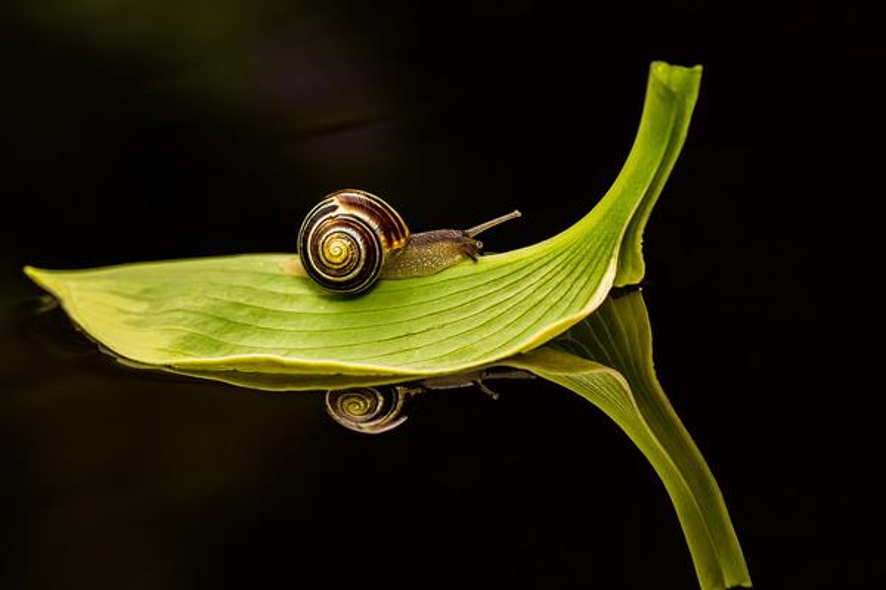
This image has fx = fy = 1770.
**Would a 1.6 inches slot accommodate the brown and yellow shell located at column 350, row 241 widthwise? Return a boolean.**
True

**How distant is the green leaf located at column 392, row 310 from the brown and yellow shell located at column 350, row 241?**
Looks like 0.015 metres.

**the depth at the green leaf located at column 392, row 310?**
The green leaf located at column 392, row 310 sits about 0.334 metres away.

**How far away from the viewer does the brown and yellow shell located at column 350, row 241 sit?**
I'd say 0.332 metres.

